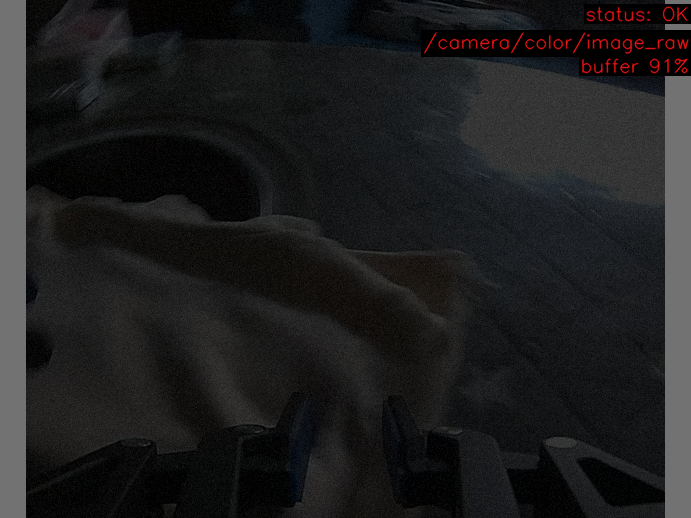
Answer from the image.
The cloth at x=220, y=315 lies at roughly 19.3cm from the camera.
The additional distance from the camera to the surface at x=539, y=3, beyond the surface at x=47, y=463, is 141.9cm.
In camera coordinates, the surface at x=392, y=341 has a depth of 18.0cm.
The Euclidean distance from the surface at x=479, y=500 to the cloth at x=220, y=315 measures 14.1cm.
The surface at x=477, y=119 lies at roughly 38.4cm from the camera.
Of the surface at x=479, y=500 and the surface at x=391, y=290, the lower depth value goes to the surface at x=479, y=500.
